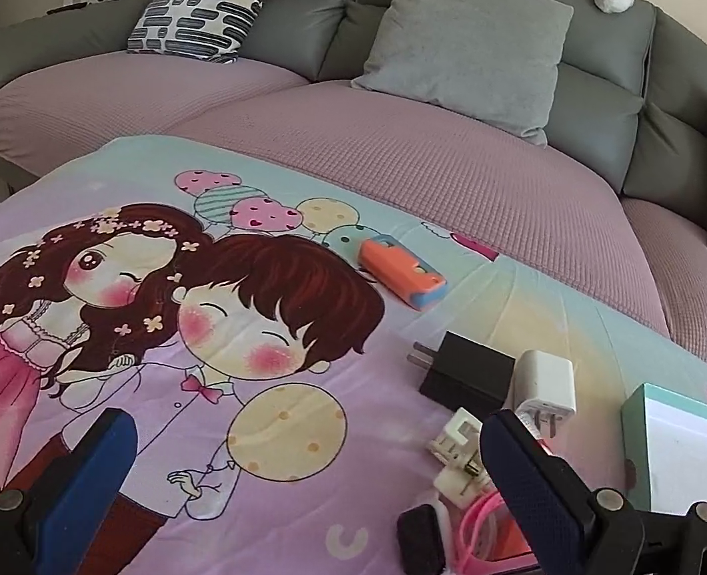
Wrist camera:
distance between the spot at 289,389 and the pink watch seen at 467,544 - 135 mm.
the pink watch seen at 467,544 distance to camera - 148 mm.
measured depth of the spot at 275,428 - 215 mm.
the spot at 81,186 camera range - 341 mm.
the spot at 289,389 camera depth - 235 mm.
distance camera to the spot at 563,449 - 235 mm.
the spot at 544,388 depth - 242 mm.
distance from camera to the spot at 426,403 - 245 mm.
